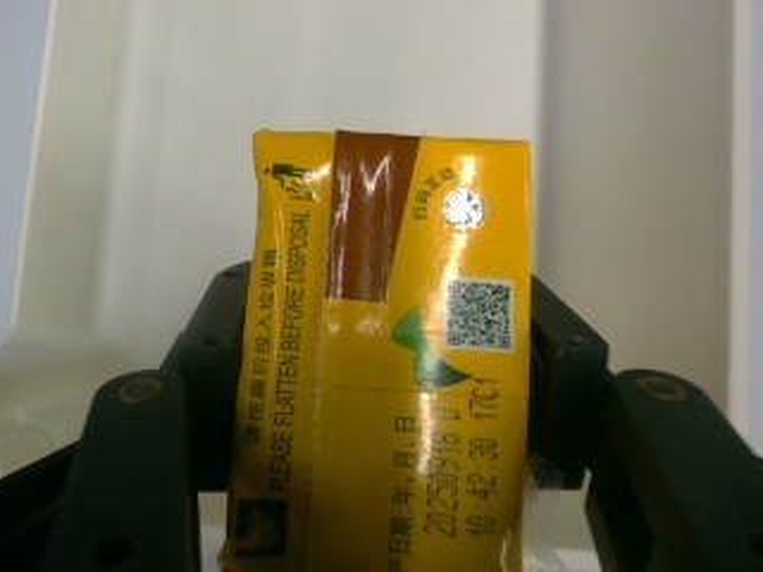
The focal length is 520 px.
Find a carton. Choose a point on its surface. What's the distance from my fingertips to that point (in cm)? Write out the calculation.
Where the fingertips would meet: pixel (380, 316), depth ≈ 11.2 cm
Carton: pixel (373, 215), depth ≈ 7.4 cm
Ahead = object depth - fingertip depth = 7.4 - 11.2 = -3.8 cm
Right of the fingertips ≈ -0.4 cm
Down from the fingertips ≈ -1.7 cm
Distance = √(ahead² + right² + down²) = √((-3.8)² + (-0.4)² + (-1.7)²) = 4.2 cm
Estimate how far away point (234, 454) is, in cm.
7.3
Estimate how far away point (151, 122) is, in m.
0.210
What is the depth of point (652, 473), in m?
0.058
